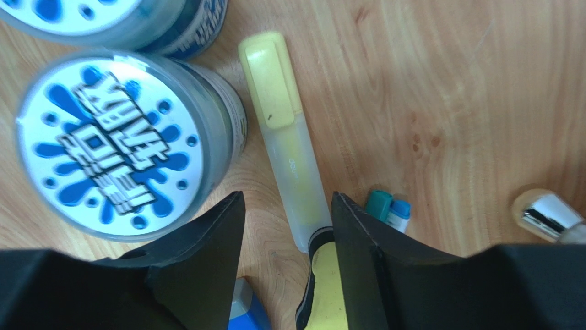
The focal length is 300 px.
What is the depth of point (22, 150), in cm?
9.4
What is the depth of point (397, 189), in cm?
17.1
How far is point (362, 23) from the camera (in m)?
0.15
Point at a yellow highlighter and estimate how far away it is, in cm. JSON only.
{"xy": [263, 52], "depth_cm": 14.2}
